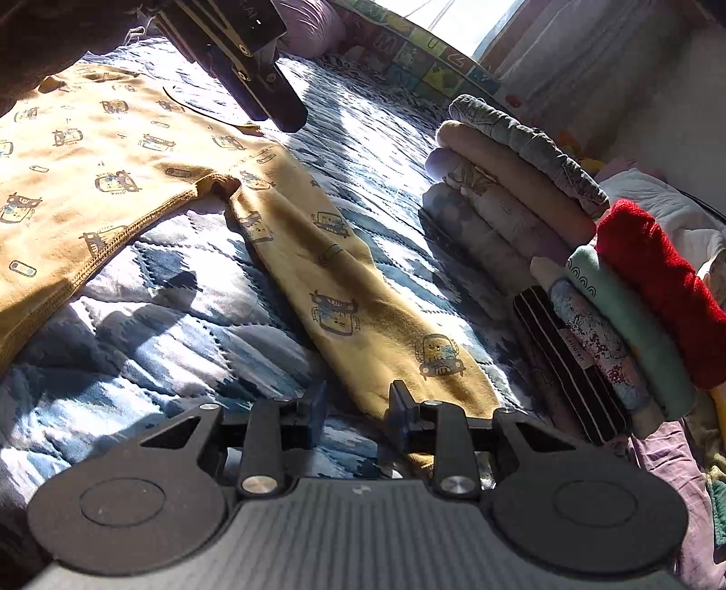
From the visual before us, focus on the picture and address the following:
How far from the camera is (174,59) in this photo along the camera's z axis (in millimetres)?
385

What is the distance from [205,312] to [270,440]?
3.98 inches

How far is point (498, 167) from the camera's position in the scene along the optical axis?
0.364 metres

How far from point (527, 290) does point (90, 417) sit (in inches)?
14.09

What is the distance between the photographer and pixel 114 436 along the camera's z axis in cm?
9.5

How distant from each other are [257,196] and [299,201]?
1.56 inches

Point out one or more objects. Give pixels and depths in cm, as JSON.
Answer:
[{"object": "yellow shirt", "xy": [91, 150], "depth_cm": 17.5}]

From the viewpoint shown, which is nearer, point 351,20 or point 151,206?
point 151,206

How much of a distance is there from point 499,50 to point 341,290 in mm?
1836

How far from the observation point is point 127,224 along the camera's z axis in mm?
153

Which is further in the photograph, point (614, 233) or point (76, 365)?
point (614, 233)

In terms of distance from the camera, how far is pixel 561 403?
255mm

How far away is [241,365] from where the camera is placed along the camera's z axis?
5.77 inches

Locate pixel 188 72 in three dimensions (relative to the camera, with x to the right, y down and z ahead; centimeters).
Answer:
(-25.5, -35.4, 37.4)

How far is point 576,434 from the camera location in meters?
0.234

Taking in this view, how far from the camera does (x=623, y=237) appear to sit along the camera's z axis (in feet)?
0.714

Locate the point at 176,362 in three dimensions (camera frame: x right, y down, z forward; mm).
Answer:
(-78, 25, 130)

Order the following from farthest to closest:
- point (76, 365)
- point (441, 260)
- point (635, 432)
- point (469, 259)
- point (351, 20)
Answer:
1. point (351, 20)
2. point (469, 259)
3. point (441, 260)
4. point (635, 432)
5. point (76, 365)
